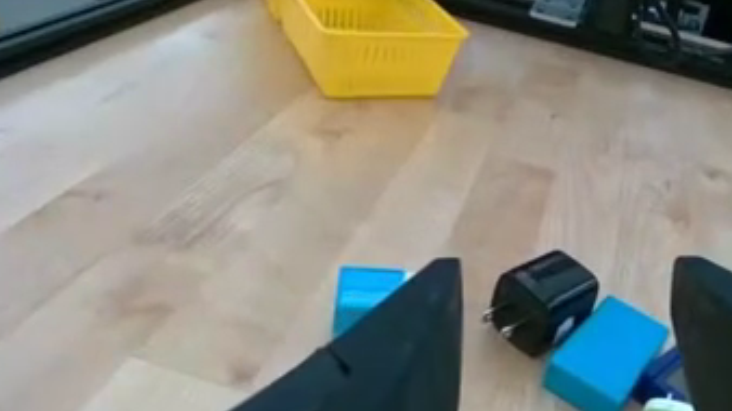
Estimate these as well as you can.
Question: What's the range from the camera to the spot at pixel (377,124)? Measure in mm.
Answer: About 491mm.

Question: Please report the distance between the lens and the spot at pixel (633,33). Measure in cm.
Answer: About 68.2cm.

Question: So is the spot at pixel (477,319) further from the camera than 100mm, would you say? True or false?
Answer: True.

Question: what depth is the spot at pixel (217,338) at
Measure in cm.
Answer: About 31.2cm.

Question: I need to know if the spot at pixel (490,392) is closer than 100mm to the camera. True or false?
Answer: False.

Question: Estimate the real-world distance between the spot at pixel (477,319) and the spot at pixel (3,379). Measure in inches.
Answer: About 7.4in.

